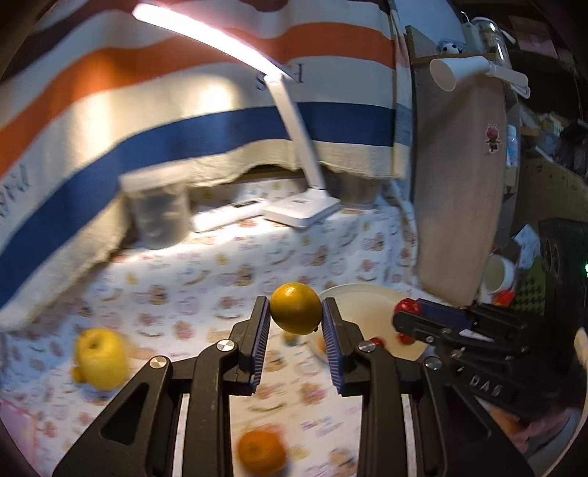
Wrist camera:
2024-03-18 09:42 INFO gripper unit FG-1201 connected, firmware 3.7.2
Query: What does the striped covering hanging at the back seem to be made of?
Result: Fabric
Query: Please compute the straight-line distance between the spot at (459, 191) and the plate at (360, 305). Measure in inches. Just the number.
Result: 11.3
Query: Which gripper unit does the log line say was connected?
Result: FG-1201
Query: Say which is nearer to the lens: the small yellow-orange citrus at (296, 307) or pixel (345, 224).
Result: small yellow-orange citrus at (296, 307)
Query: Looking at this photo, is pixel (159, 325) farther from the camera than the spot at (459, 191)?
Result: Nope
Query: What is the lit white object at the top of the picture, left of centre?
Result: A desk lamp
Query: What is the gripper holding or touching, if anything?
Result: It is holding a small, round yellow-orange fruit between its two black fingertips.
